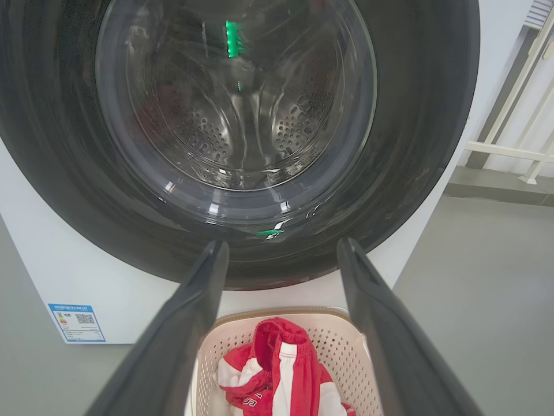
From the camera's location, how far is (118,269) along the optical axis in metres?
0.424

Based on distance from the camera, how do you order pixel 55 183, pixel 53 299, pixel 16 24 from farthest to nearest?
pixel 53 299 > pixel 55 183 > pixel 16 24

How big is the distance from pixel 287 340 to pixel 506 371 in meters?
0.538

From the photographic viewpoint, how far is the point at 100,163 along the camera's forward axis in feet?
1.031

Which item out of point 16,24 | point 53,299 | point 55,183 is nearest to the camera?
point 16,24

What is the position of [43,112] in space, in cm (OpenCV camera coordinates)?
(-22.7, -9.2, 26.7)

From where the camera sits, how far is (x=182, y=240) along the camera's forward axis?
372mm

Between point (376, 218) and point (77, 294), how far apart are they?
47.6 cm

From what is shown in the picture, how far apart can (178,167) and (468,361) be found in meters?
0.705

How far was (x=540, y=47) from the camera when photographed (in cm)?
101.9

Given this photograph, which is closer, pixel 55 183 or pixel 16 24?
pixel 16 24

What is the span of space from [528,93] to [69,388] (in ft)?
5.905

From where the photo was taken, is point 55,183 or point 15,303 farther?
point 15,303

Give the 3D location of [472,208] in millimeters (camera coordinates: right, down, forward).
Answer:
(848, 2, 1187)

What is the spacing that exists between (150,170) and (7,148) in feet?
0.462

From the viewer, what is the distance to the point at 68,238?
385 millimetres

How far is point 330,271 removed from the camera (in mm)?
409

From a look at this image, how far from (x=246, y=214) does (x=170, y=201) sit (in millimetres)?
105

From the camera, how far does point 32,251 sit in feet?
1.291

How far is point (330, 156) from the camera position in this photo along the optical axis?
1.219 feet

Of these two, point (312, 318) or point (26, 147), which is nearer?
point (26, 147)

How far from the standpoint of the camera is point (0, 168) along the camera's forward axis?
0.315 m

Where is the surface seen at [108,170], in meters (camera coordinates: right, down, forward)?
(-0.193, -0.043, 0.321)
